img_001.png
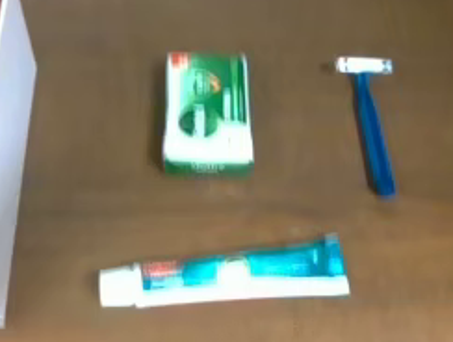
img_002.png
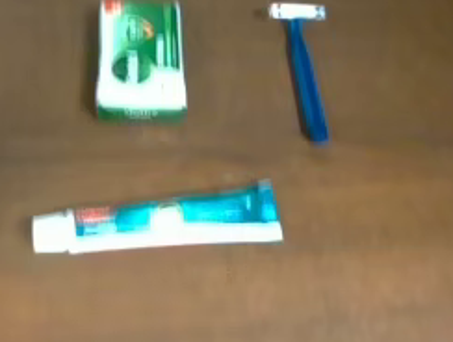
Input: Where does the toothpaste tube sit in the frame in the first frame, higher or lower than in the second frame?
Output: Lower.
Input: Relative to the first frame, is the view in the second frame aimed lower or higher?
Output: Lower.
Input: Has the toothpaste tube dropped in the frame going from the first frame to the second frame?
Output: No.
